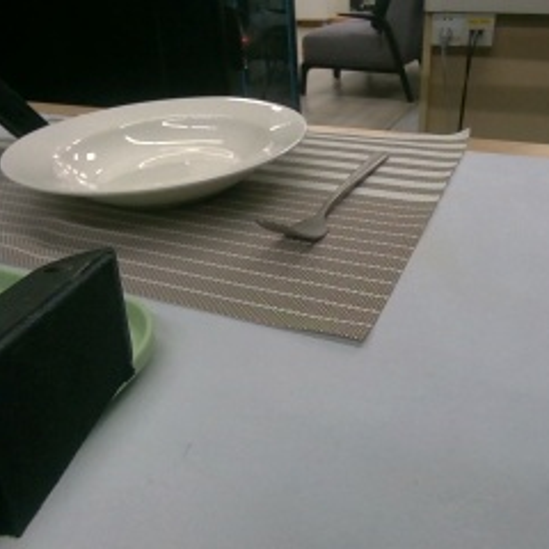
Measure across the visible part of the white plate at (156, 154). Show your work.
Real size ~ 19.2 cm
Edges: (3, 170), (301, 137)
Size in the image = sqrt((301 - 3)**2 + (170 - 137)**2) = 300 px
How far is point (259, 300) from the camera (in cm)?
24.6
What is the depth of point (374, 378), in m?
0.20
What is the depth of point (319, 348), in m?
0.22
